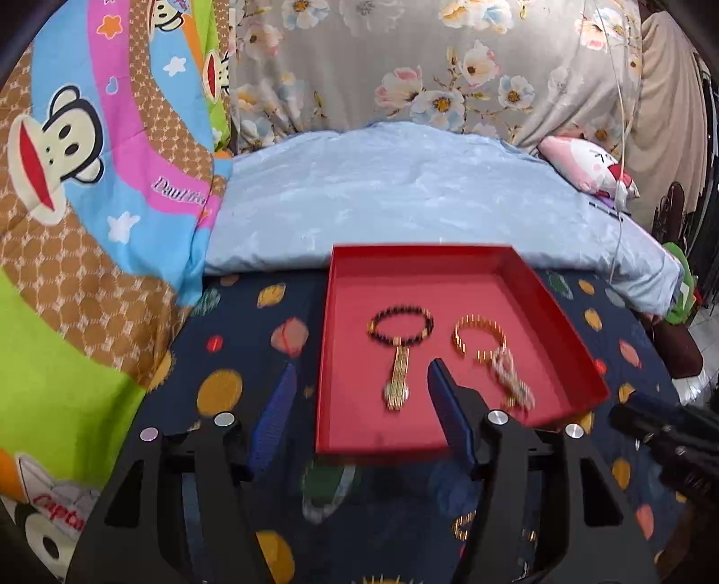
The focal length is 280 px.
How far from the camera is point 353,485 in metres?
0.166

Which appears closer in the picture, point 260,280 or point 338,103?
point 260,280

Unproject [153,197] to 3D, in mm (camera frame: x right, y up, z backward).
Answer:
(-346, 157, -350)

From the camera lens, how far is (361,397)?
0.225 m

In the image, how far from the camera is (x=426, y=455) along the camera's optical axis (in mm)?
163

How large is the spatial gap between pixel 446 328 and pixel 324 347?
14.2cm

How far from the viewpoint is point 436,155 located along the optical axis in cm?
75.7

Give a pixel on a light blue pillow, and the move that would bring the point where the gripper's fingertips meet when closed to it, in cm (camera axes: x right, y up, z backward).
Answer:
[405, 197], offset (8.4, 20.5, -34.8)

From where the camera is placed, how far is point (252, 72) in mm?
716

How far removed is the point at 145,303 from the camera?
0.842 ft

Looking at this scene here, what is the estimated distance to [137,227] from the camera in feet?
0.978

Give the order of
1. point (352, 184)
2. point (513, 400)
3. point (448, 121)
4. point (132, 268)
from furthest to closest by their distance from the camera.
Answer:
point (448, 121) > point (352, 184) > point (132, 268) > point (513, 400)

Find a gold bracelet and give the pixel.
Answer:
(478,338)

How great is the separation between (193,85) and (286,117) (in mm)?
492

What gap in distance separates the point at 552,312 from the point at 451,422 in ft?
0.780

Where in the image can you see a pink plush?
(589,171)

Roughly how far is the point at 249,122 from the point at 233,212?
2.296 feet

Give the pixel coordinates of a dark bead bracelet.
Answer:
(401, 325)

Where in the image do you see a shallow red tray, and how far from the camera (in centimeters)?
(349, 287), 33.8 centimeters

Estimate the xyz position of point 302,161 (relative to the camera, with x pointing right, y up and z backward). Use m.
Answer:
(-0.156, 0.357, -0.689)

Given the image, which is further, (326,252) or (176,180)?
(176,180)

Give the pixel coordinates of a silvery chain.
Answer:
(512, 377)

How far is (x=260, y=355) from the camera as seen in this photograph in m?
0.262
